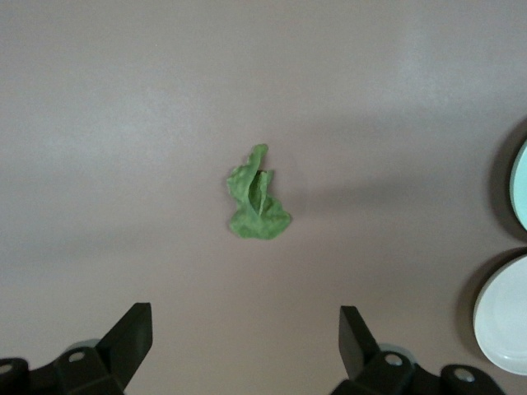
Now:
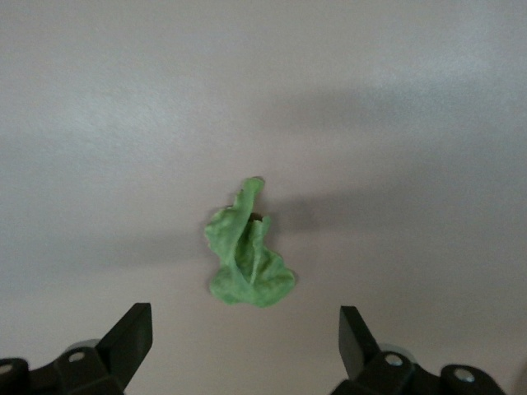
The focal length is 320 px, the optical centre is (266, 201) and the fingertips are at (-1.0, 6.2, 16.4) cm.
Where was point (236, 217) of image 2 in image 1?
[249, 170]
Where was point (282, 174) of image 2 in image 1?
[280, 142]
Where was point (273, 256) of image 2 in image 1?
[274, 201]
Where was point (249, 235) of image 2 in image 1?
[257, 183]
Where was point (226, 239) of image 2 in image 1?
[242, 184]
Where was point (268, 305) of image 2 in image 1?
[271, 237]
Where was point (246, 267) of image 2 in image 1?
[256, 204]
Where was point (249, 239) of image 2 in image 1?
[257, 185]
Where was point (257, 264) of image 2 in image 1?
[263, 202]
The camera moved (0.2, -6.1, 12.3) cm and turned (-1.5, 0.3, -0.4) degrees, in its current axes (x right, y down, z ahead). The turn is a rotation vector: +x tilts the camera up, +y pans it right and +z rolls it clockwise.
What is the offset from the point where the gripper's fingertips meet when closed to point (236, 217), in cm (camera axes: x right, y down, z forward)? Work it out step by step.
Match in image 1: (249, 170)
Lens distortion: small
Without the rotation = (249, 170) rotated by (1.5, -0.3, 0.4) degrees = (248, 161)
Disparity in y = 161 - 217 = -56 px
Pixels from centre = 161 - 201 = -40 px
Depth = (focal length * move down - pixels from centre * move ahead) / disparity = (320 * (-6.1) - (-40) * 12.3) / (-56) = (-1952 - (-492)) / (-56) = -1460 / (-56) = 26.1 cm
Right of the camera = (x - centre x) * depth / focal length = (236 - 266) * 26.1 / 320 = -2.4 cm
Down from the camera = (y - centre y) * depth / focal length = (217 - 201) * 26.1 / 320 = 1.3 cm
Offset = (right, down, depth) - fingertips = (-2.4, 1.3, 26.1) - (-1.0, 6.2, 16.4) = (-1.4, -4.9, 9.7) cm
Is that point where the fingertips would close? no
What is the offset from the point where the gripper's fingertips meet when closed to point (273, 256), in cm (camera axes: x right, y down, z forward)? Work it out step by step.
Match in image 1: (274, 201)
Lens distortion: small
Without the rotation = (274, 201) rotated by (1.5, -0.3, 0.4) degrees = (272, 193)
Disparity in y = 193 - 256 = -63 px
Pixels from centre = 193 - 201 = -8 px
Depth = (focal length * move down - pixels from centre * move ahead) / disparity = (320 * (-6.1) - (-8) * 12.3) / (-63) = (-1952 - (-98.4)) / (-63) = -1853.6 / (-63) = 29.4 cm
Right of the camera = (x - centre x) * depth / focal length = (273 - 266) * 29.4 / 320 = 0.6 cm
Down from the camera = (y - centre y) * depth / focal length = (256 - 201) * 29.4 / 320 = 5.1 cm
Offset = (right, down, depth) - fingertips = (0.6, 5.1, 29.4) - (-1.0, 6.2, 16.4) = (1.6, -1.1, 13.0) cm
Is that point where the fingertips would close? no
